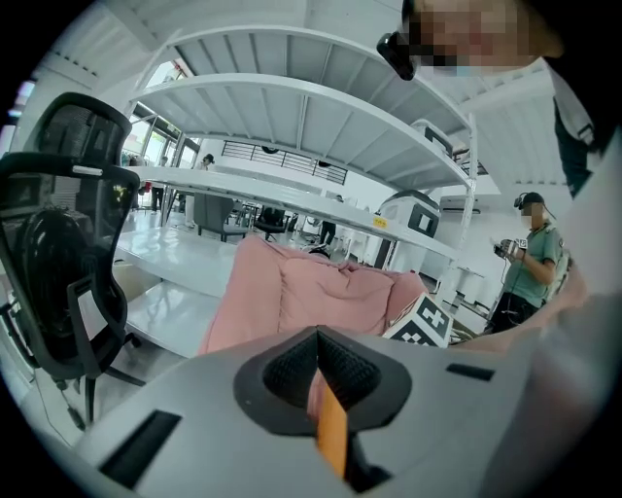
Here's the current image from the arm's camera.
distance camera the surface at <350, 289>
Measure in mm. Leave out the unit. 400
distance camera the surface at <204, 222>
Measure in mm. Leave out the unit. 1090
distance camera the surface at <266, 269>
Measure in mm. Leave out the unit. 342
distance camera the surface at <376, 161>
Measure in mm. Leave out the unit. 801
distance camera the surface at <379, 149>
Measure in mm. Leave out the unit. 655
